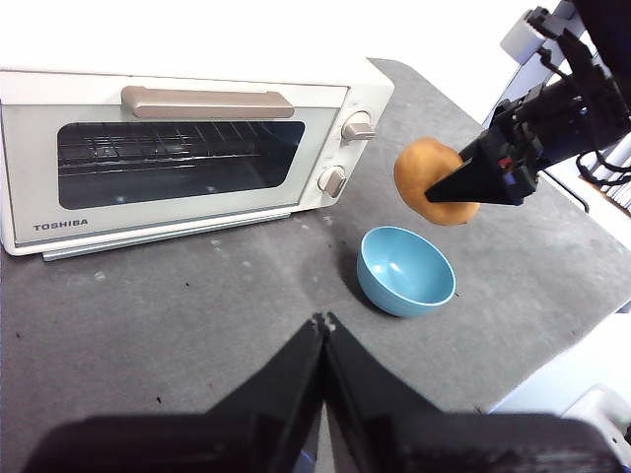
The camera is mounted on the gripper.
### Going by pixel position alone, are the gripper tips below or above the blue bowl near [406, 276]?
In the shot, the gripper tips are below the blue bowl near [406, 276].

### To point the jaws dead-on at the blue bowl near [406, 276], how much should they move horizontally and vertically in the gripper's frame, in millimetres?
It's 103 mm to the right and 170 mm down in the gripper's frame.

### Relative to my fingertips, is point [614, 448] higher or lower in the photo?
Point [614, 448] is lower in the photo.

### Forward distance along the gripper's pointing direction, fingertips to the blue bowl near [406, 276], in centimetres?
About 39.9 cm.

